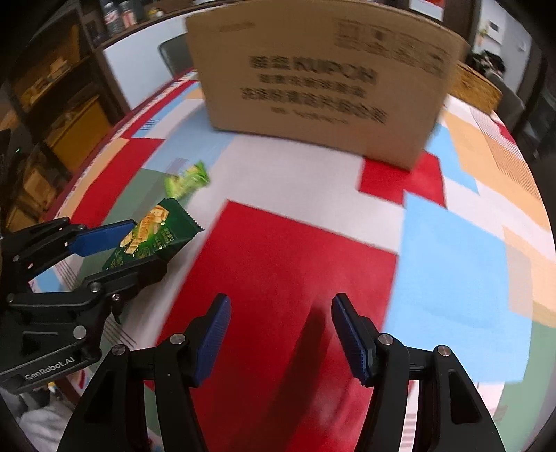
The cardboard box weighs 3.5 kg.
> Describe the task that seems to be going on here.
A robot arm seems to be picking up small wrapped packets from a table, perhaps to put them in the cardboard box.
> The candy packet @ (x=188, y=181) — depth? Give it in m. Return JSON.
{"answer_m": 0.180}
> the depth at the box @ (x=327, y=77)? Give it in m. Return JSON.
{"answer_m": 0.129}
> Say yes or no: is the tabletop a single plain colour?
No, it's multicoloured.
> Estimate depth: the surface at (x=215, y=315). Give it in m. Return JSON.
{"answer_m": 0.092}
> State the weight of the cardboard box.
3.5 kg
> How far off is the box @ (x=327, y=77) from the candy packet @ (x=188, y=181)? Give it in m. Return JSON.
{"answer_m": 0.151}
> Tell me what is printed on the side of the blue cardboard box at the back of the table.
The cardboard box is brown, not blue, and it has dark printed lettering on its side.
